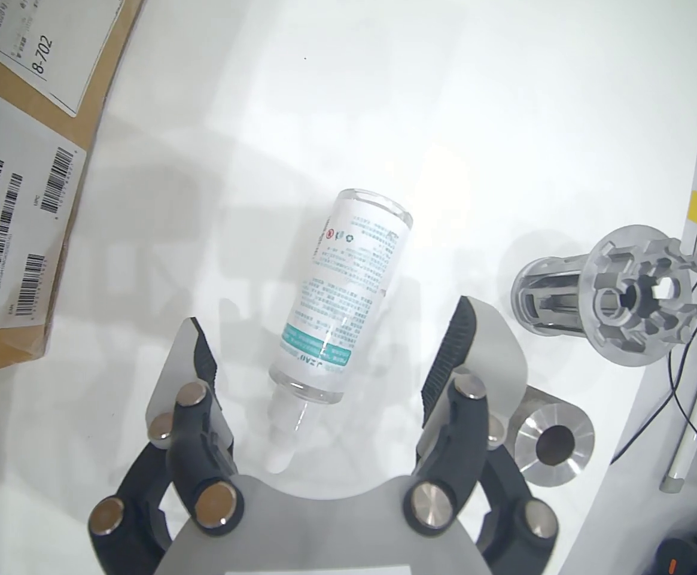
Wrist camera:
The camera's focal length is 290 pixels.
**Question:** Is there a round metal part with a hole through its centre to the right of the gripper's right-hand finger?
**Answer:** Yes, there is a round metal part with a central hole there.

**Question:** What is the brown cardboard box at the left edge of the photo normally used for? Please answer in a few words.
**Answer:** Storing or shipping goods

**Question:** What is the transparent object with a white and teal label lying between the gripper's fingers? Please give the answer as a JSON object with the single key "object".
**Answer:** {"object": "bottle"}

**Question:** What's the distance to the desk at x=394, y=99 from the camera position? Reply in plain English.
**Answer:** The range from the camera to the desk at x=394, y=99 is 6.6 in.

